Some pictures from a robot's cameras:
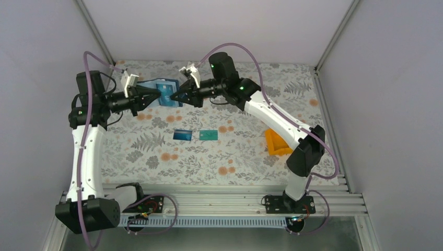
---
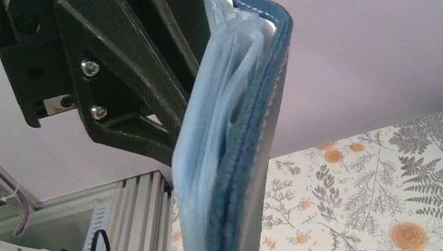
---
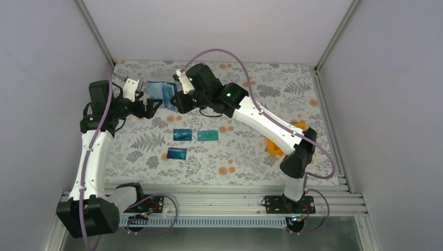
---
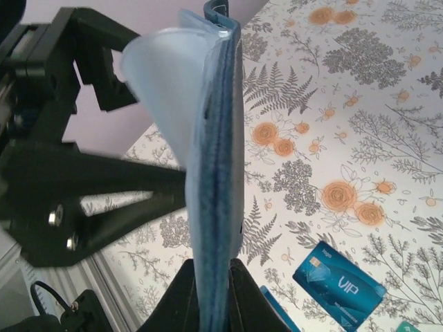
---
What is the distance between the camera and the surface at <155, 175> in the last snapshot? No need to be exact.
12 cm
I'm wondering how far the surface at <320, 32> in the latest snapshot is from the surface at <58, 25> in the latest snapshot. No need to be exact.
46 cm
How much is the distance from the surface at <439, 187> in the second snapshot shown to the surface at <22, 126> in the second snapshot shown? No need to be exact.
66 cm
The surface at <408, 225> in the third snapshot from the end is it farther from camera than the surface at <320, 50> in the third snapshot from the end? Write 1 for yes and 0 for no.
0
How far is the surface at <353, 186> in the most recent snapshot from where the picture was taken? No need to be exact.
38 cm
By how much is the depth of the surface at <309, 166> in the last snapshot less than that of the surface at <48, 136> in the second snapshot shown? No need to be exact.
23 cm
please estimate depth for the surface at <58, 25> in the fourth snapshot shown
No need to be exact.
16 cm
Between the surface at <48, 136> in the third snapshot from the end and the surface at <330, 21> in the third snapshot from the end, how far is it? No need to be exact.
51 cm
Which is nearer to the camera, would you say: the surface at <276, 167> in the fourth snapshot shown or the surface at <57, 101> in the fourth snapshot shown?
the surface at <57, 101> in the fourth snapshot shown
